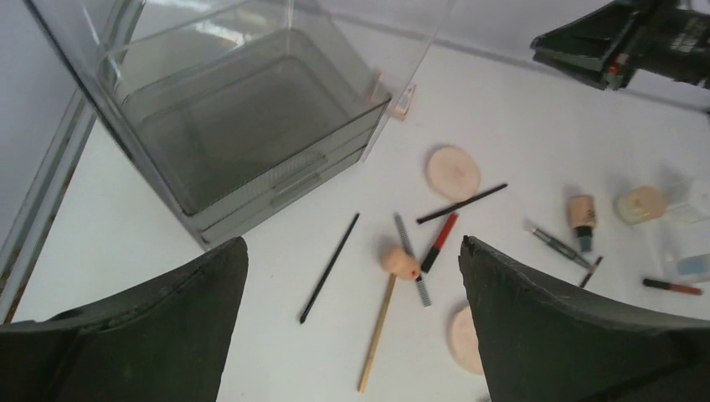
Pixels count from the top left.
<question>Taking 41 cm as the threshold, is the spot at pixel (492, 203) beyond it from the camera?</question>
<answer>yes</answer>
<question>I'd like to know how much farther the spot at pixel (466, 64) is than the spot at pixel (353, 217) from where the camera is. I need it in centimeters. Round it. Leave out the unit.</question>
<answer>15</answer>
<question>Give me the range from the camera to the spot at pixel (582, 376). I need it in centimeters. Round it. Leave out the unit.</question>
<answer>7</answer>
<question>So how far away from us is the spot at pixel (218, 175) in this picture in centimeters? Round it. Leave out the unit.</question>
<answer>46</answer>
